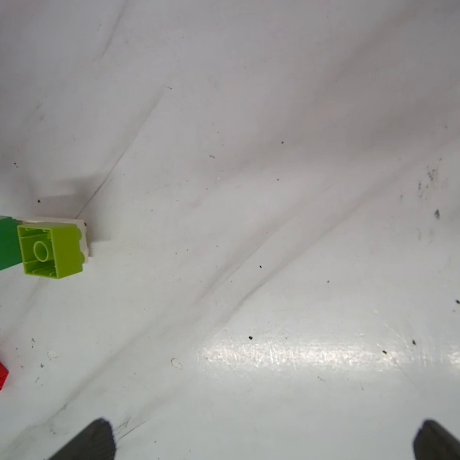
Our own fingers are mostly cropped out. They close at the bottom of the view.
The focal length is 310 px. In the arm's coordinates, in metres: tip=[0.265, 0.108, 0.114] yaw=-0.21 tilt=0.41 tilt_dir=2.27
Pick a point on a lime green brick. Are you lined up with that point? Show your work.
Lime green brick: at (48, 239)
Spot straight below the gripper: (320, 316)
Offset right in the image ≈ -0.176 m
Offset up in the image ≈ 0.040 m
Image right, in the arm's axes = (cos(yaw), sin(yaw)) = (cos(-0.21), sin(-0.21)) = (0.978, -0.208)
Image up, in the arm's axes = (-sin(yaw), cos(yaw)) = (0.208, 0.978)
Move = offset right × image right + offset up × image up = -0.176 × (0.978, -0.208) + 0.040 × (0.208, 0.978) = (-0.164, 0.076) m
Target = tip + move = (0.265, 0.108) + (-0.164, 0.076) = (0.101, 0.184) m
Distance to move = √((-0.164)² + 0.076²) = 0.181 m
Lined up (within 0.02 m)? 0.181 ≥ 0.02, so no
